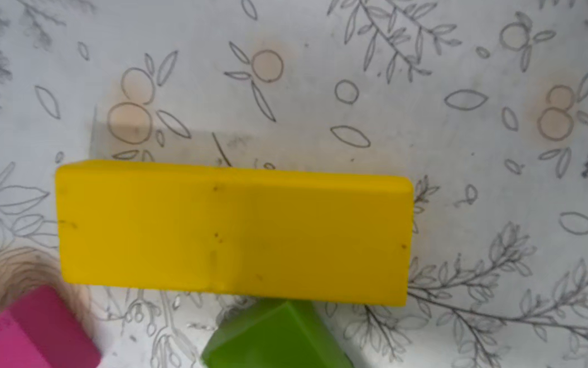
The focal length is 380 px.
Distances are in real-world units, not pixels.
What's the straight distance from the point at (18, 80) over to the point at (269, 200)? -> 3.2 in
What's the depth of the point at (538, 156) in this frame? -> 3.8 in
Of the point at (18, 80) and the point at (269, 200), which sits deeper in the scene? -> the point at (18, 80)
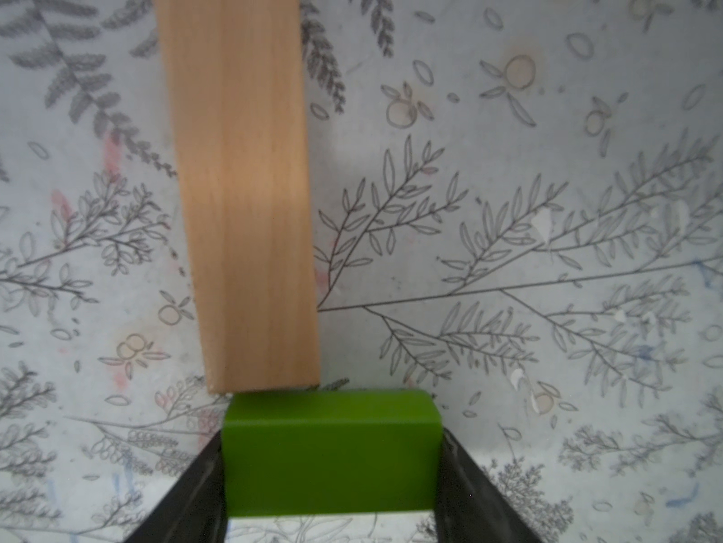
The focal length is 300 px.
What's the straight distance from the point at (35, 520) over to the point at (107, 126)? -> 4.6 in
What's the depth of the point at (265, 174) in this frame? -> 2.6 in
